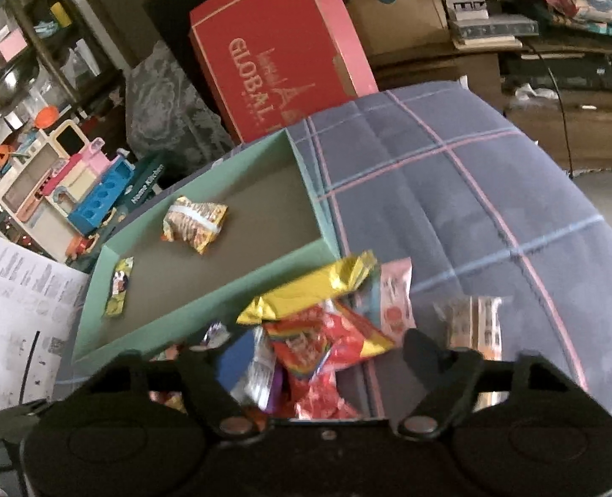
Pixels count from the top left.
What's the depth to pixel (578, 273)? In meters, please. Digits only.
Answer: 0.187
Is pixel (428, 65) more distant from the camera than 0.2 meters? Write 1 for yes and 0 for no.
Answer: 1
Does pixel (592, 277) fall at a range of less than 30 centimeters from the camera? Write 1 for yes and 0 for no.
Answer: 1
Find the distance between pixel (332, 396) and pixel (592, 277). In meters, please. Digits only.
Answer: 0.237
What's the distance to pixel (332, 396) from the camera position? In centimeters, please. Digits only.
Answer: 20.4
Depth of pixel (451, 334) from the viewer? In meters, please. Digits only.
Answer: 0.190
